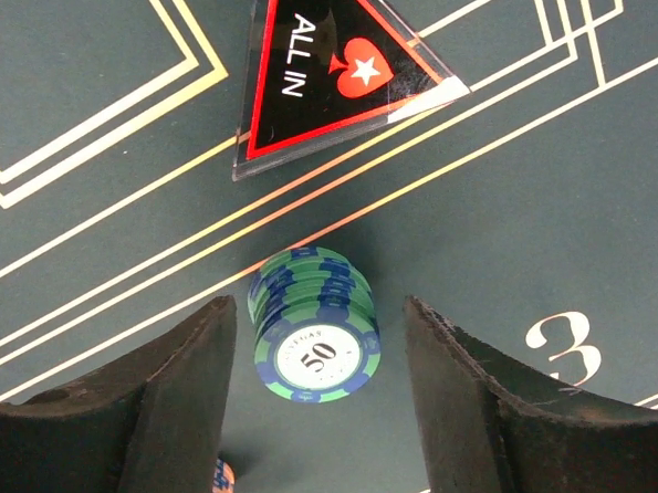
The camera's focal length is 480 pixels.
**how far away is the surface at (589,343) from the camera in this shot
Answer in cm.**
The surface at (589,343) lies at roughly 19.4 centimetres from the camera.

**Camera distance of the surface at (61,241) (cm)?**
The depth of the surface at (61,241) is 14.7 centimetres.

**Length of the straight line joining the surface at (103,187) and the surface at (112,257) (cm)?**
The surface at (103,187) and the surface at (112,257) sit about 2.4 centimetres from each other.

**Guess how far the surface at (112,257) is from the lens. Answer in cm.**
The surface at (112,257) is at a depth of 15.2 centimetres.

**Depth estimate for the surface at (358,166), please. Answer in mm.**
The surface at (358,166) is at a depth of 146 millimetres.

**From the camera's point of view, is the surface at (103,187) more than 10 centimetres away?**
yep

